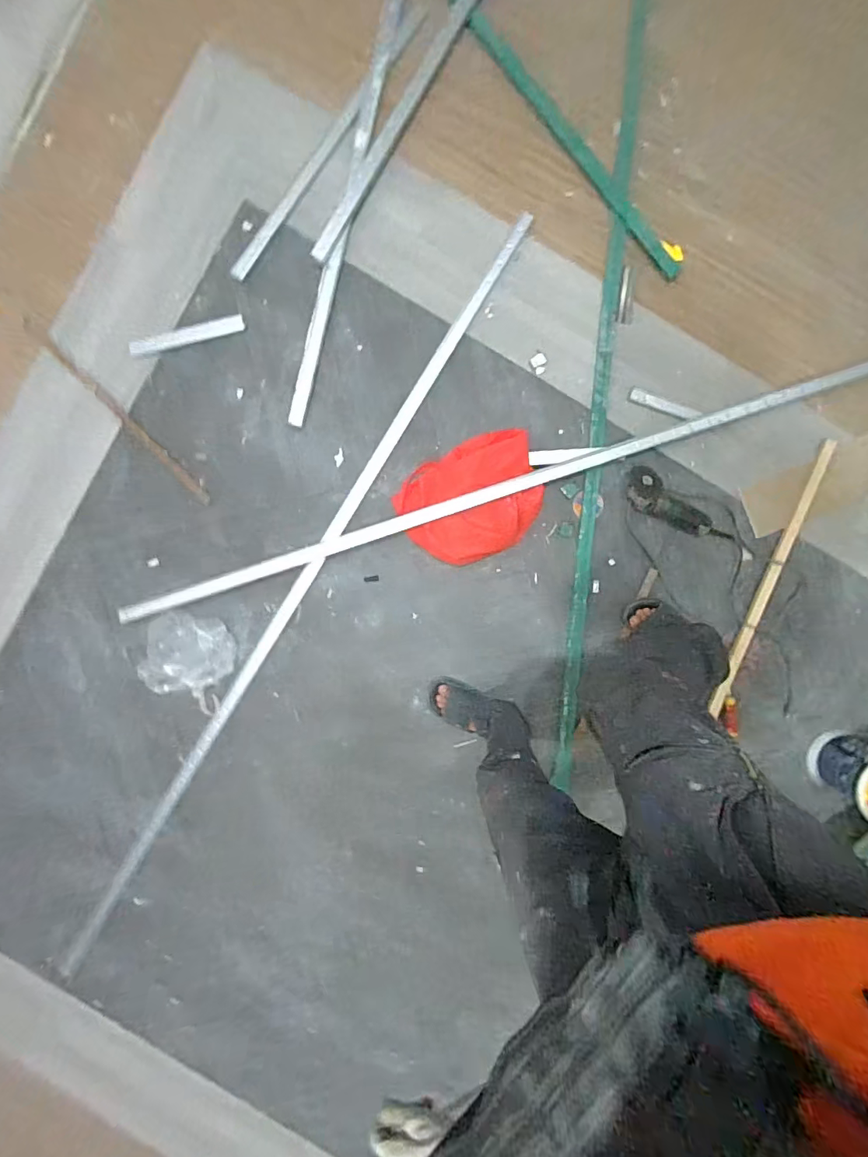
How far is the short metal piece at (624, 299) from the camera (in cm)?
131.3
